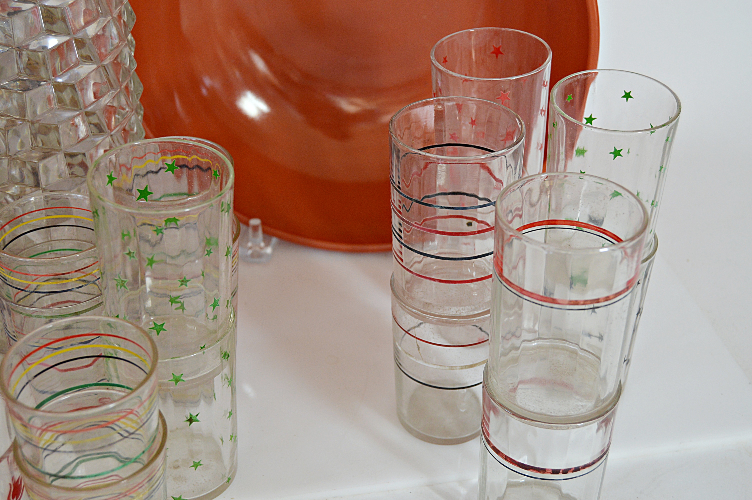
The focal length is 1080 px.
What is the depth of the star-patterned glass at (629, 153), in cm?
64.6
